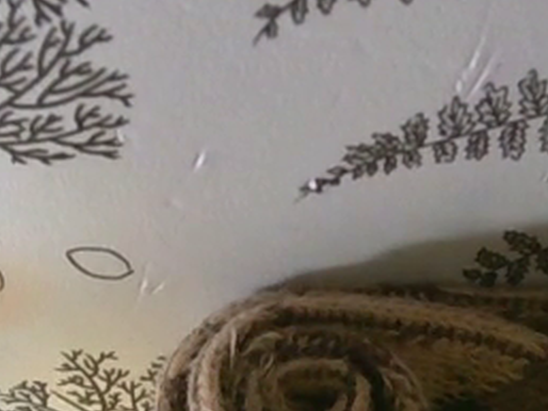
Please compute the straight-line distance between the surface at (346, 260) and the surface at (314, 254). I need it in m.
0.003 meters

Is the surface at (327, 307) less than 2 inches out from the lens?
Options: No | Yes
No

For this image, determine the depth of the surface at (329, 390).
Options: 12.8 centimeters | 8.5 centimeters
8.5 centimeters

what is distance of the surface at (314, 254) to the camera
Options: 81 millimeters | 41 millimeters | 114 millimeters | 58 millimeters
81 millimeters

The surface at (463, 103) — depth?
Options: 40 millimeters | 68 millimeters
68 millimeters

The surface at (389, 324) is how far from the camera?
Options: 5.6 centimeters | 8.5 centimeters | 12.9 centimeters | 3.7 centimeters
8.5 centimeters

